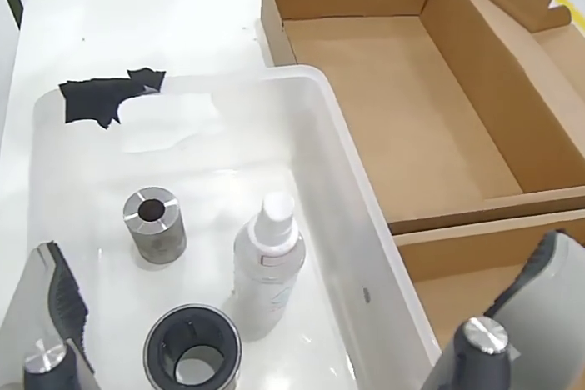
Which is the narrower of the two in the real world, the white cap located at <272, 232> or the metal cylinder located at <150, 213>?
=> white cap
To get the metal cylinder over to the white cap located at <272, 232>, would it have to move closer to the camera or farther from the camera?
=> closer
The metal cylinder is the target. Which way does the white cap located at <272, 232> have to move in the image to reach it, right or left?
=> left
